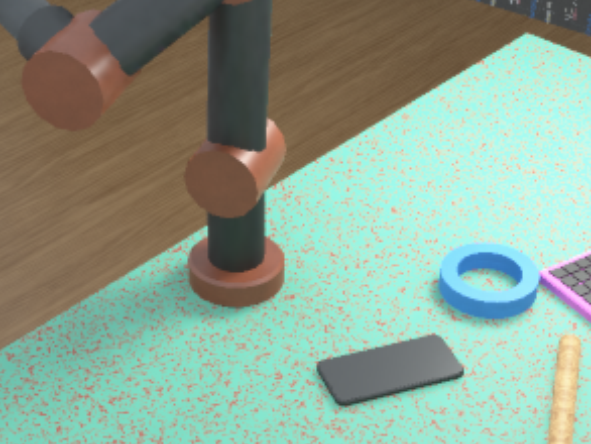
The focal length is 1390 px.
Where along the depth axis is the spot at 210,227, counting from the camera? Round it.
1.5 metres
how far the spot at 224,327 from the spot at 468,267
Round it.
0.3 metres
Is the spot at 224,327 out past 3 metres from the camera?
no
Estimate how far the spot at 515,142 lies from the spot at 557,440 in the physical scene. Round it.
0.6 metres
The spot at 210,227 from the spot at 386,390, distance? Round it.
0.3 metres
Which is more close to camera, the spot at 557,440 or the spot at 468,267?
the spot at 557,440
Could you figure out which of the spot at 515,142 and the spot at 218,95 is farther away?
the spot at 515,142
